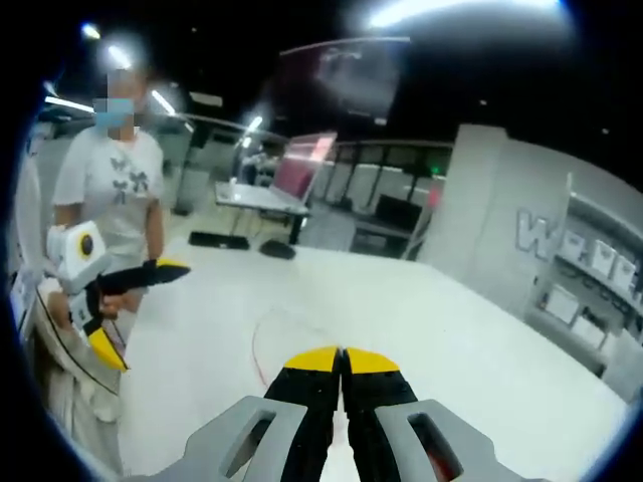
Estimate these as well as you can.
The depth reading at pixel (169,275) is 20.7 centimeters.
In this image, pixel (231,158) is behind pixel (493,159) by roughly 190.6 centimeters.
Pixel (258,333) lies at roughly 27.2 centimeters from the camera.
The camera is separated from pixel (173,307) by 23.9 centimeters.
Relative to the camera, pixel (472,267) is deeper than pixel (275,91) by 155.5 centimeters.
